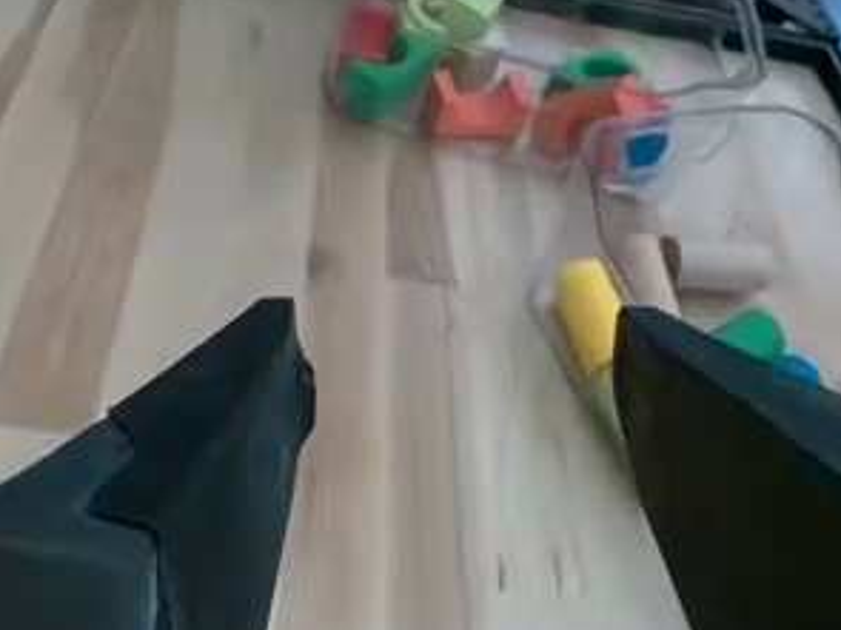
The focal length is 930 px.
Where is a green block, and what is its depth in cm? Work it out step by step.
Location: (383, 86)
Edge pixels: (345, 105), (437, 47)
Span in pixels = √((437 - 345)² + (105 - 47)²) = 109 px
Physical span ≈ 7.2 cm
Depth = focal length × physical span / span in pixels = 930 × 7.2 / 109 = 61.4 cm
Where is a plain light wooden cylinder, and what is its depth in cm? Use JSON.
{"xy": [719, 266], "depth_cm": 52.6}
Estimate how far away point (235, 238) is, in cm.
49.6
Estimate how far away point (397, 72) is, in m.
0.588
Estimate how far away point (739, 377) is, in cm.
8.4
